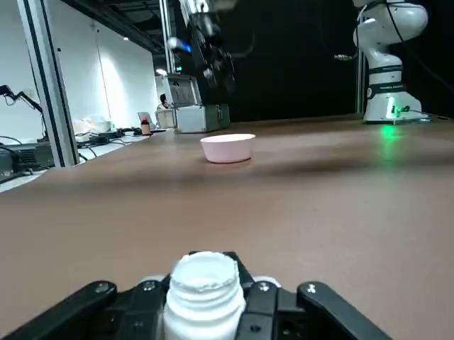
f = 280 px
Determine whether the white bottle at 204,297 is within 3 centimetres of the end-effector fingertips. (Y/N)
N.
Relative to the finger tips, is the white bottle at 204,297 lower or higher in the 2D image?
Lower.
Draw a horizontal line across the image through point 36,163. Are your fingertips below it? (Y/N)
Y.
